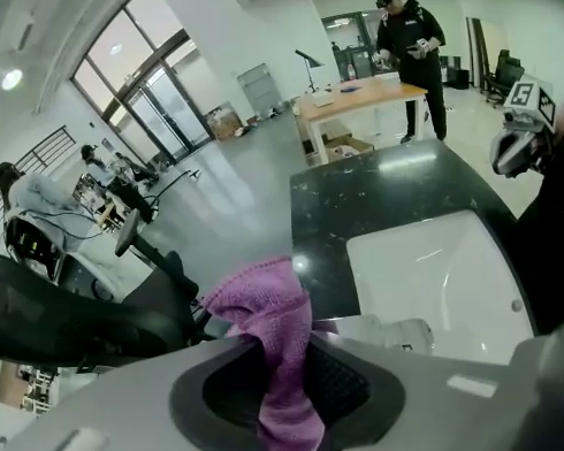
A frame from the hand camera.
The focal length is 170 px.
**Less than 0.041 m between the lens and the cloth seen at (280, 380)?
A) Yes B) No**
B) No

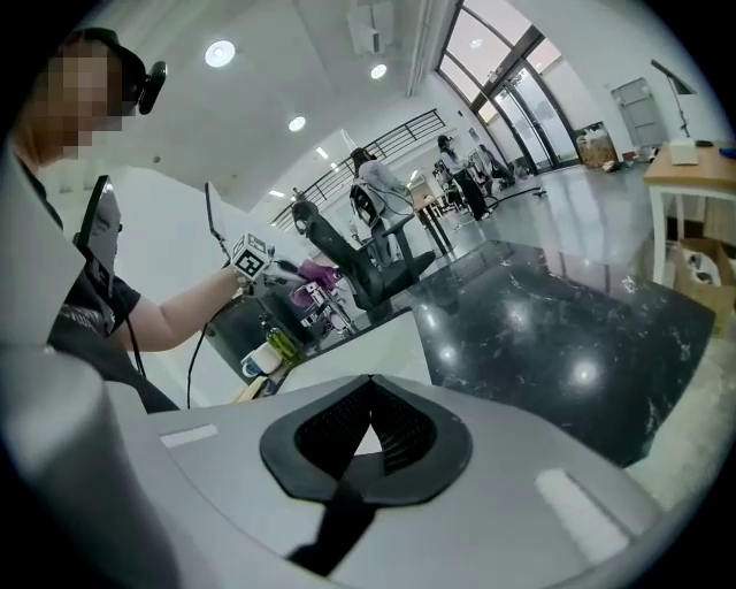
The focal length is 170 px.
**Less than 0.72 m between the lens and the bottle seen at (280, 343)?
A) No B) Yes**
B) Yes

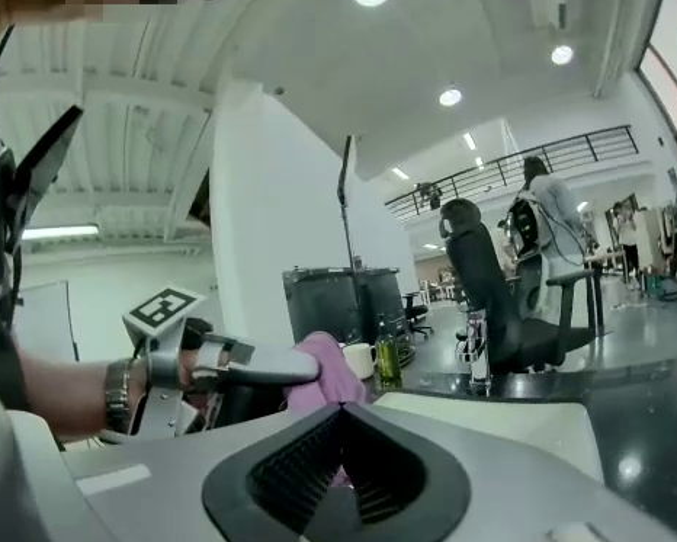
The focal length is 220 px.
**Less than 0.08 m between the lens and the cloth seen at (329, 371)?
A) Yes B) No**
B) No

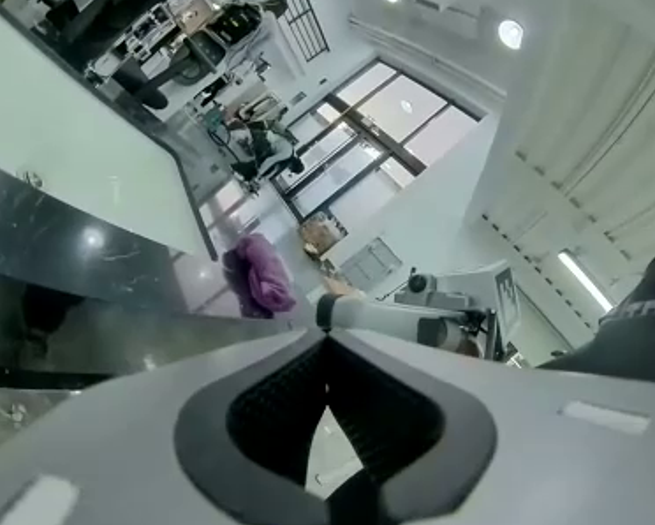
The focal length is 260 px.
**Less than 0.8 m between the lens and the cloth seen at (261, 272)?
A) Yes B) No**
A) Yes

